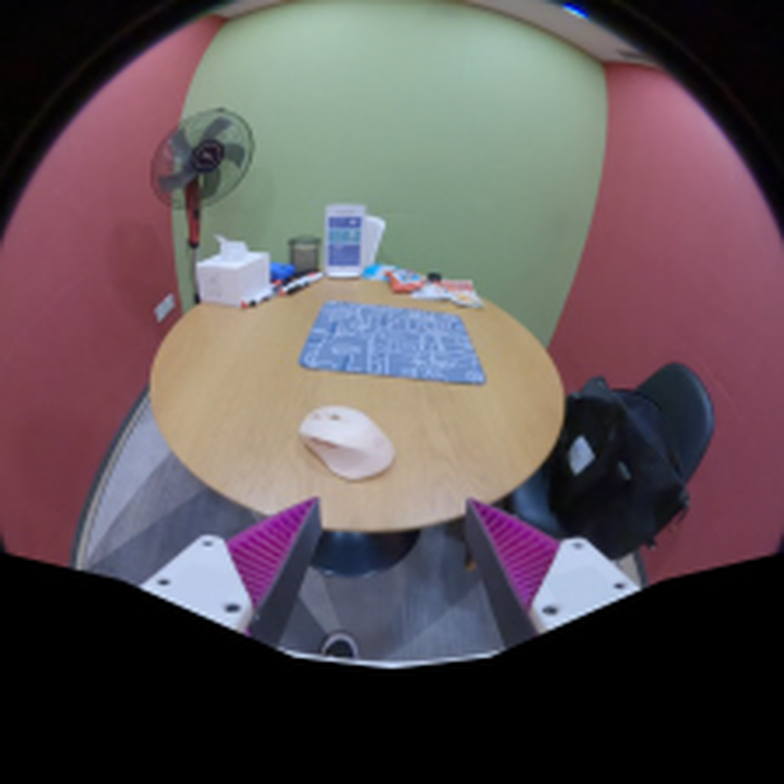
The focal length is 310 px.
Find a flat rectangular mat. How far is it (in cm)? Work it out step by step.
Pixel: (390, 341)
Edge pixels: (308, 333), (475, 350)
Size in the image = sqrt((475 - 308)^2 + (350 - 333)^2) = 168 px
True size: about 30.9 cm
Distance from the camera = focal length * true size / size in the image = 310 * 30.9 / 168 = 57.0 cm
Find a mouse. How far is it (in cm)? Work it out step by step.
Pixel: (344, 439)
Edge pixels: (325, 465), (370, 420)
Size in the image = sqrt((370 - 325)^2 + (465 - 420)^2) = 64 px
True size: about 6.8 cm
Distance from the camera = focal length * true size / size in the image = 310 * 6.8 / 64 = 32.9 cm
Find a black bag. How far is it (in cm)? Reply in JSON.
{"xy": [631, 456], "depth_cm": 43.7}
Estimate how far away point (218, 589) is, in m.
0.066
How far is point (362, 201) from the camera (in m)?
1.293
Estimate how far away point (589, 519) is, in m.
0.516
